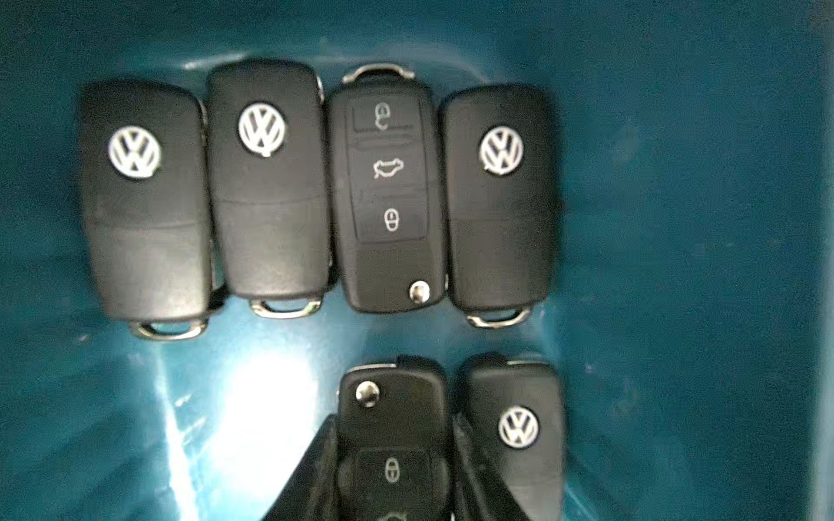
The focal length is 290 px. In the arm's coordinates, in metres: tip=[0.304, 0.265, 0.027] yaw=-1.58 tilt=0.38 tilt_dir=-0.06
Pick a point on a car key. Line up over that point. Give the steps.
Car key: at (391, 406)
Where the gripper would land: (407, 428)
Offset right in the image ≈ -0.004 m
Offset up in the image ≈ 0.016 m
Image right, in the arm's axes = (cos(yaw), sin(yaw)) = (cos(-1.58), sin(-1.58)) = (-0.009, -1.000)
Image up, in the arm's axes = (-sin(yaw), cos(yaw)) = (1.000, -0.009)
Move = offset right * image right + offset up * image up = -0.004 * (-0.009, -1.000) + 0.016 * (1.000, -0.009) = (0.016, 0.004) m
Target = tip + move = (0.304, 0.265) + (0.016, 0.004) = (0.320, 0.269) m
Length of the move = sqrt(0.016^2 + 0.004^2) = 0.016 m
Already lined up (within 0.02 m)? 0.016 < 0.02, so yes
